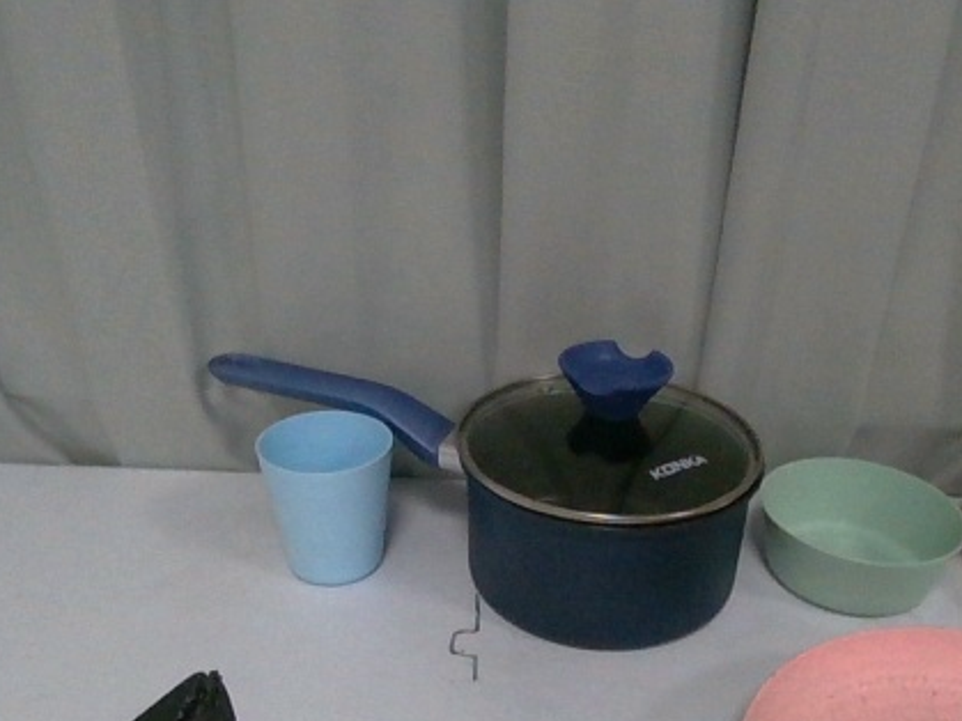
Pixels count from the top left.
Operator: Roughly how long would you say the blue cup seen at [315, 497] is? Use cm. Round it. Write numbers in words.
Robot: ten centimetres
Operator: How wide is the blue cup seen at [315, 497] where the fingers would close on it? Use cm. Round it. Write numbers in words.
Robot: six centimetres
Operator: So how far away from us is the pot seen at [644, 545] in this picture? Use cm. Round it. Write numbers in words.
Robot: forty-five centimetres
